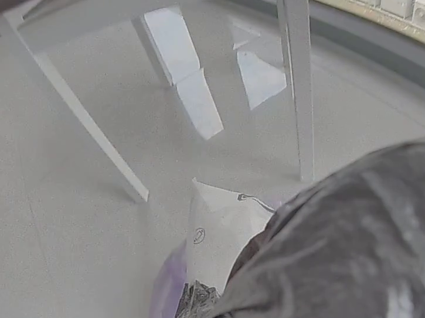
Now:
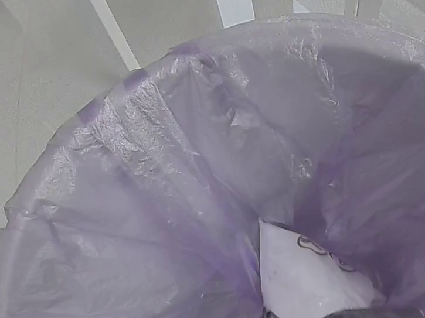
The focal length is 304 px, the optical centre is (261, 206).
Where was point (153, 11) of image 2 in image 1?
[133, 122]
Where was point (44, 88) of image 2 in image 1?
[55, 203]
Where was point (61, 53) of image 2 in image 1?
[61, 168]
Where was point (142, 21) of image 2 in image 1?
[126, 133]
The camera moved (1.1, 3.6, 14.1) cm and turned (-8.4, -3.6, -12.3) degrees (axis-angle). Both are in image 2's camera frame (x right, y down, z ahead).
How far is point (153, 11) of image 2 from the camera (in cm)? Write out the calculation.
In image 1: (133, 122)
Lens distortion: too large to triangulate
Estimated depth: about 54.6 cm
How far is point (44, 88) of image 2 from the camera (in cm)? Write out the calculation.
In image 1: (55, 203)
Lens distortion: too large to triangulate
Estimated depth: about 49.7 cm
